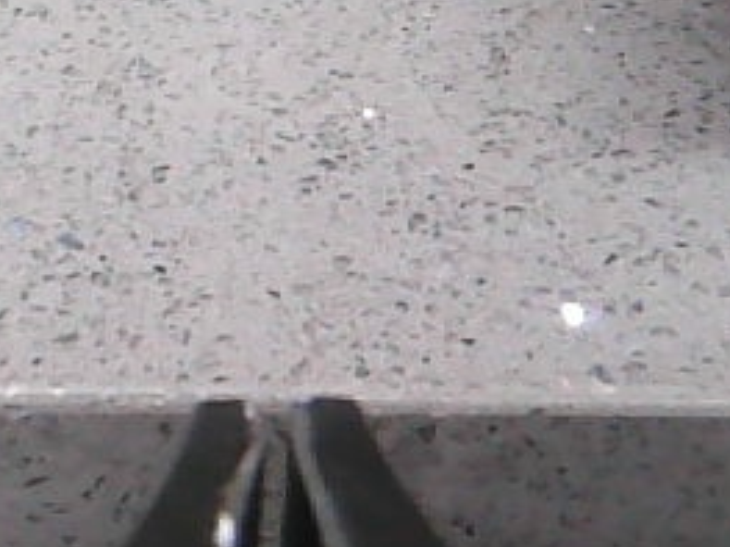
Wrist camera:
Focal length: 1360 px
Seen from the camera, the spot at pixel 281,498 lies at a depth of 0.104 metres.
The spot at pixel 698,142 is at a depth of 0.242 metres.
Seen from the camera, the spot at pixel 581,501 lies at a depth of 0.203 metres.
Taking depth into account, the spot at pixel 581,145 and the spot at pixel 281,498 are 0.147 metres apart.
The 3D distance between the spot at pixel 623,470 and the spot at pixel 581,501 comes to 0.008 metres.
